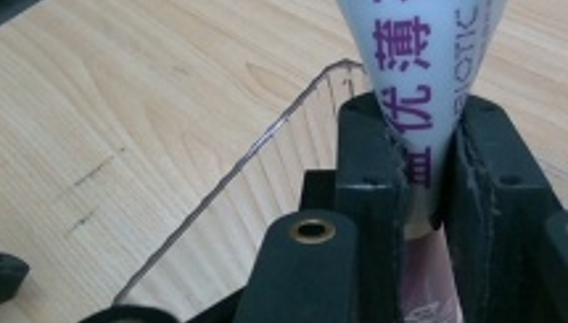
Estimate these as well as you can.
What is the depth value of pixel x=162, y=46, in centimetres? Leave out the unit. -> 35.1
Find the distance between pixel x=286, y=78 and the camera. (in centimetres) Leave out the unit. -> 31.8
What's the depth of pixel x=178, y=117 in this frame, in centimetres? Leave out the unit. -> 31.4
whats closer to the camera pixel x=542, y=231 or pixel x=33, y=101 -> pixel x=542, y=231
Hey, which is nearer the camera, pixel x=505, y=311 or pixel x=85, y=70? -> pixel x=505, y=311
